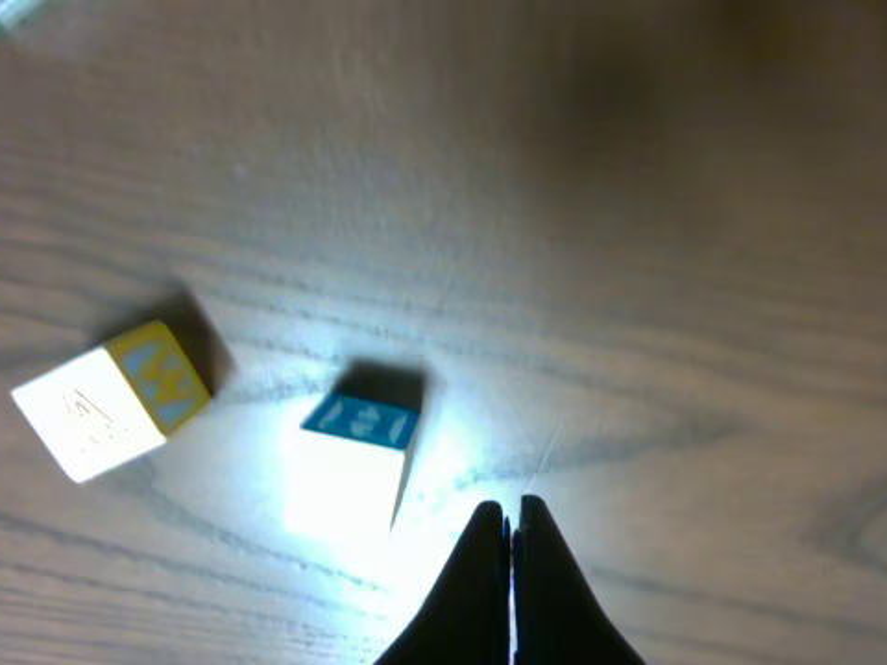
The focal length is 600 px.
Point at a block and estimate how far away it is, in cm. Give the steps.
Location: (109, 403)
Endpoints: (88, 351), (140, 453)
Size in pixels = √((140 - 88)² + (453 - 351)²) = 114 px
Real size ≈ 3.0 cm
Depth = focal length × real size / size in pixels = 600 × 3.0 / 114 = 15.8 cm
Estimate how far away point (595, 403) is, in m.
0.190
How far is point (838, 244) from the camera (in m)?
0.179
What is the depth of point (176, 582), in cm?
20.4
